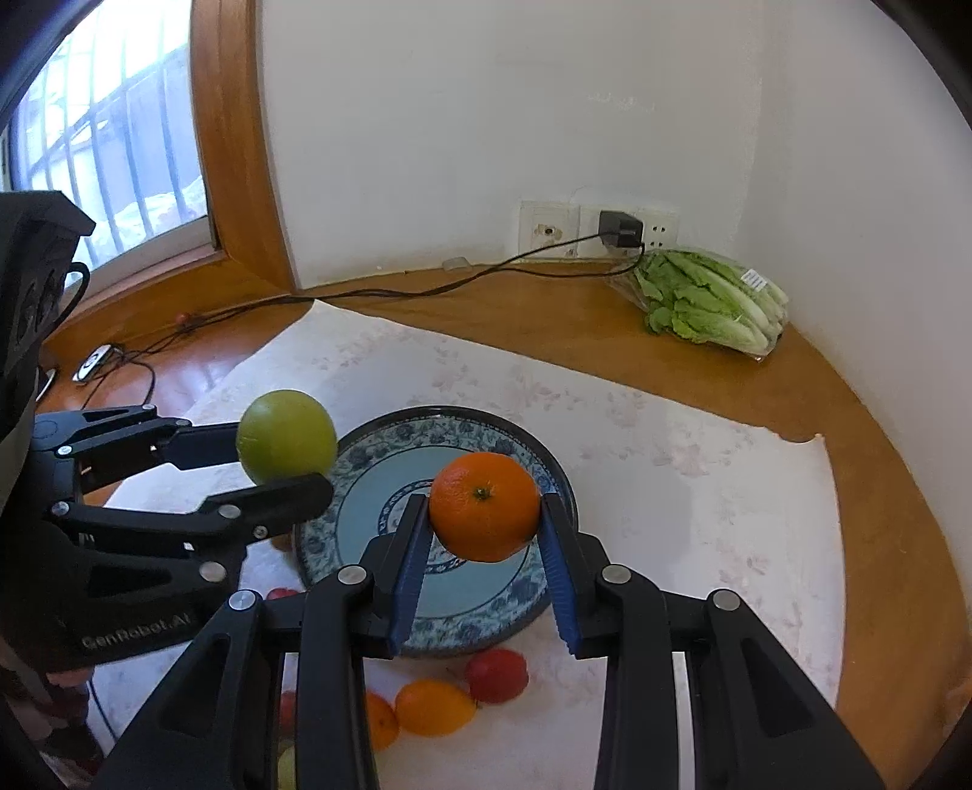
(1) Is the orange seen at <485, 506>'s width bigger than 0.7 in? Write 1 for yes and 0 for no.
Solution: 1
(2) For this image, determine the depth of the orange seen at <485, 506>. Use inches.
Solution: 4.0 in
